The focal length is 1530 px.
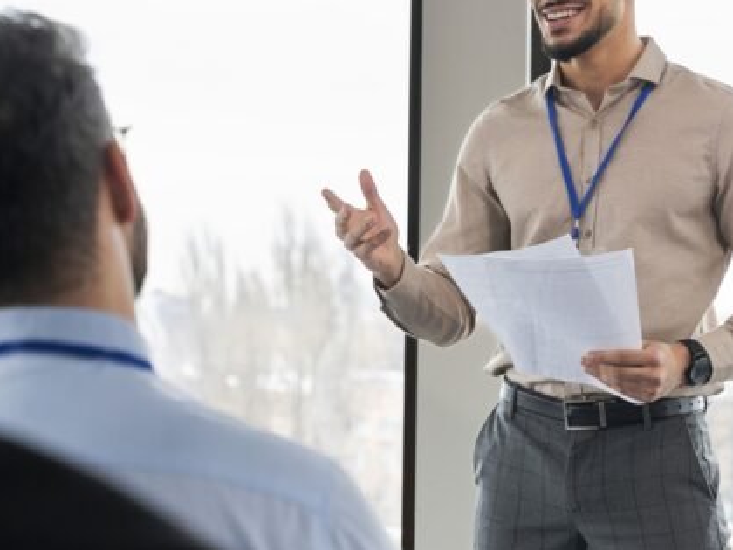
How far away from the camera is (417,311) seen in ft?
10.1

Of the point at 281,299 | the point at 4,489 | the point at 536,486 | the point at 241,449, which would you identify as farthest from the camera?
the point at 281,299

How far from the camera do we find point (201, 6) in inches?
157

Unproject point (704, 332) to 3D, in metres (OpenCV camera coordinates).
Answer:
(0.66, 0.11, 2.97)

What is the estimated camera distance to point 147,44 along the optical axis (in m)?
4.01

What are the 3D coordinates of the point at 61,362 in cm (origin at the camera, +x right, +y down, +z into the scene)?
(-25, 7, 128)

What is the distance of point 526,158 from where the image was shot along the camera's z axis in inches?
123

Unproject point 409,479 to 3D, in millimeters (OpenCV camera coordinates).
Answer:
(108, 516, 3882)

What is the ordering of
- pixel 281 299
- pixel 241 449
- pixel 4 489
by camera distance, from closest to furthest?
1. pixel 4 489
2. pixel 241 449
3. pixel 281 299

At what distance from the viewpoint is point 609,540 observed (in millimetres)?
2873

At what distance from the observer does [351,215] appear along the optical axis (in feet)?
9.48

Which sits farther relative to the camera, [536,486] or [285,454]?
[536,486]

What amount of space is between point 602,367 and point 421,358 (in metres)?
1.15

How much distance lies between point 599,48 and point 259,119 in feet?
3.77

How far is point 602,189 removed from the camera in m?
3.02

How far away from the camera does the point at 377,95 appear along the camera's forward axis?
12.9 ft

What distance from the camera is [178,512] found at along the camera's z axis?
1202 mm

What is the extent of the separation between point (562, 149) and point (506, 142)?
140 mm

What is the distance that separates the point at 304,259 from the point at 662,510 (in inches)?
55.1

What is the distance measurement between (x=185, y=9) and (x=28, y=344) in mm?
2809

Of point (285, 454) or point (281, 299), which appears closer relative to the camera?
point (285, 454)

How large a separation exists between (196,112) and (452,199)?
989mm

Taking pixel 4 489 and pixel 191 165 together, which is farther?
pixel 191 165
